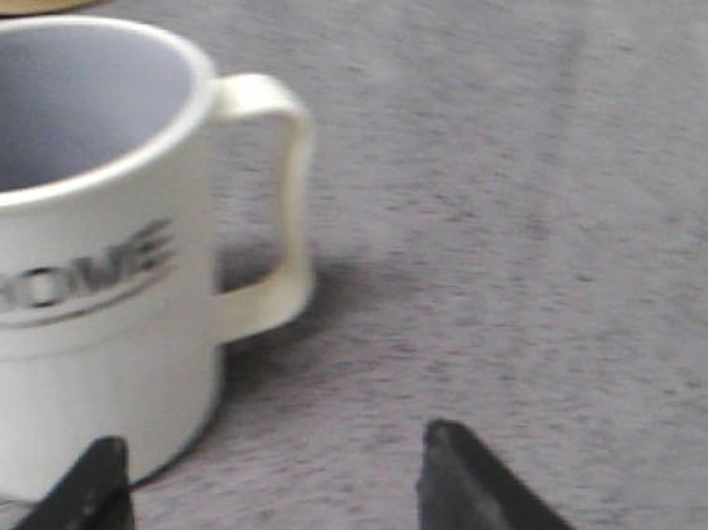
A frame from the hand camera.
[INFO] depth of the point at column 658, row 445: 24.9cm
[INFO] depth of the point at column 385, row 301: 29.0cm
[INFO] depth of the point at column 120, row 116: 23.1cm
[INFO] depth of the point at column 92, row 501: 9.2cm
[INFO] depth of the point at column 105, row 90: 22.9cm
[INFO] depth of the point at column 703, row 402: 26.1cm
